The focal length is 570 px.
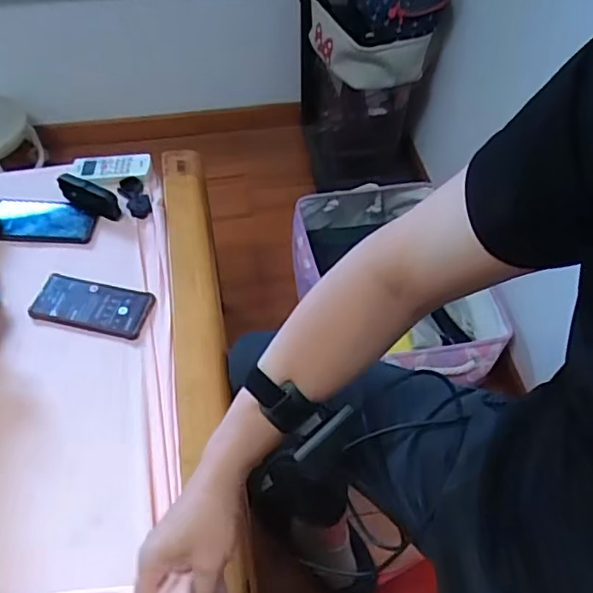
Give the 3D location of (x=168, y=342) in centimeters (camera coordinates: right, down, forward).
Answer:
(-17.1, 6.1, 76.7)

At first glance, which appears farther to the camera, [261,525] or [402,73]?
[402,73]

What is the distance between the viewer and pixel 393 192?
1.418 meters

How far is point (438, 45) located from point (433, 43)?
0.028 meters

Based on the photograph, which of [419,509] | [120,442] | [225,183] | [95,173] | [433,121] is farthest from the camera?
[225,183]

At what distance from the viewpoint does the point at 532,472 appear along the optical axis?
0.371 metres

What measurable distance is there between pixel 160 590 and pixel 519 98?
1.613 metres

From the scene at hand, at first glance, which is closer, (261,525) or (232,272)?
(261,525)

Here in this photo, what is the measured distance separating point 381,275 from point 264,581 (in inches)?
30.51

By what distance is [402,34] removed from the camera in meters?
1.269

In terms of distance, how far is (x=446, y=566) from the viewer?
52.8cm

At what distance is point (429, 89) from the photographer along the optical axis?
1.456m

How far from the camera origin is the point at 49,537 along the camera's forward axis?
25.60 inches

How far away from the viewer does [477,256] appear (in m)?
0.420

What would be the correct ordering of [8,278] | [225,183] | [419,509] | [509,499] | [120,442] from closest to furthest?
[509,499] < [419,509] < [120,442] < [8,278] < [225,183]

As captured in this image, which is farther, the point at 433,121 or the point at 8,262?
the point at 433,121

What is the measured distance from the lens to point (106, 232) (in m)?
0.919

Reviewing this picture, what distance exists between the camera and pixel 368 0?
1.266 m

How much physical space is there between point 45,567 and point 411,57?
48.45 inches

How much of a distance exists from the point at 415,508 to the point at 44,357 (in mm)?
519

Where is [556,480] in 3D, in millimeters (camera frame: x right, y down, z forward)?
(154, 109, 340)

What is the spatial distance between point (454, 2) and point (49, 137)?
1.191 metres

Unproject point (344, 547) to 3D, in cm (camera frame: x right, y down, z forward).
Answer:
(7.8, 40.4, 92.3)
